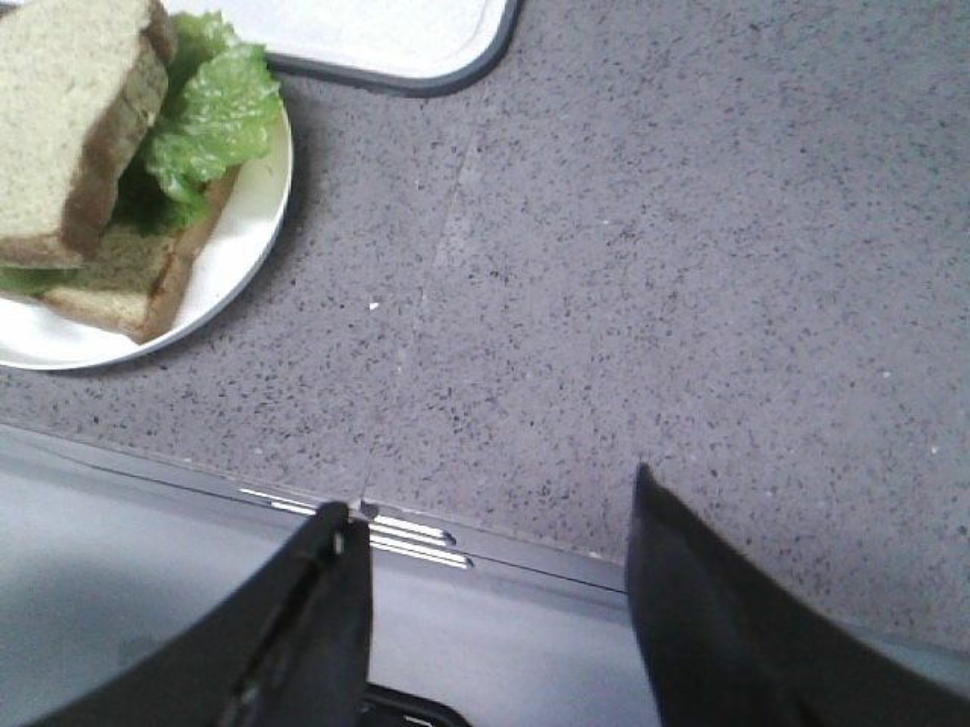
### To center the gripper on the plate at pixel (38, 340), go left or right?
left

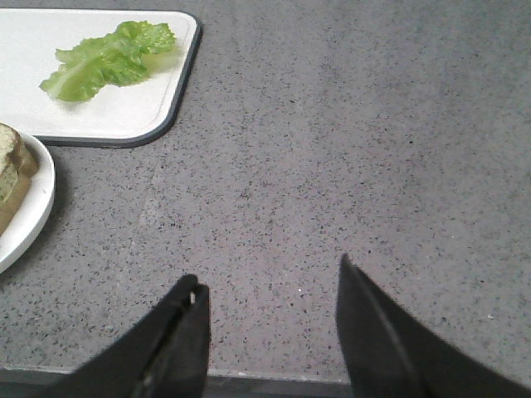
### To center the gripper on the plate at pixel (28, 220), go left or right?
left

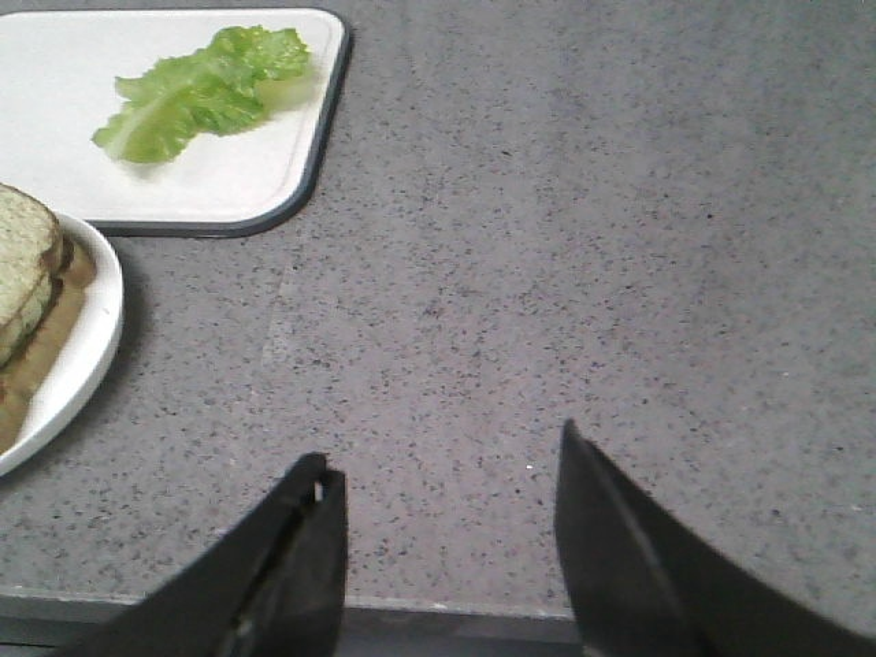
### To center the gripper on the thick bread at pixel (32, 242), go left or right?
left

